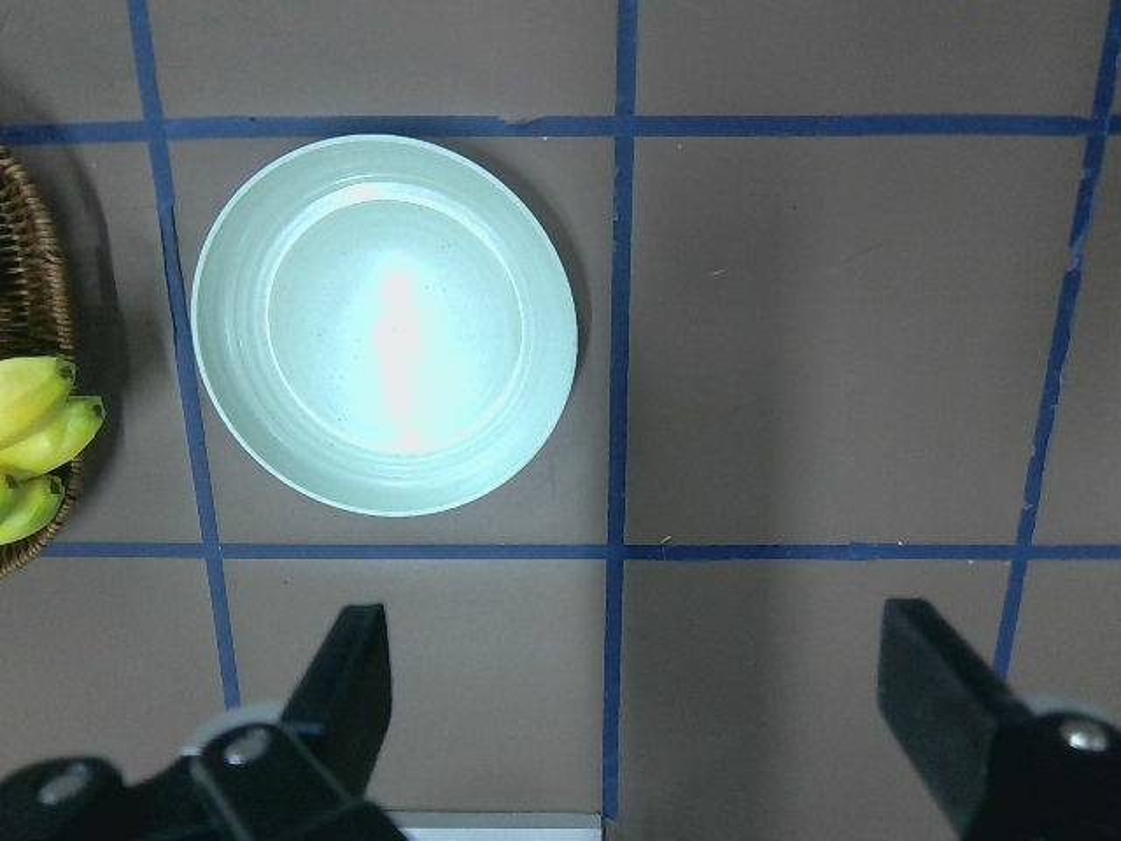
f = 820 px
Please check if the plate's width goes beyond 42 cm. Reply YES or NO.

NO

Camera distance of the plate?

About 43.7 cm

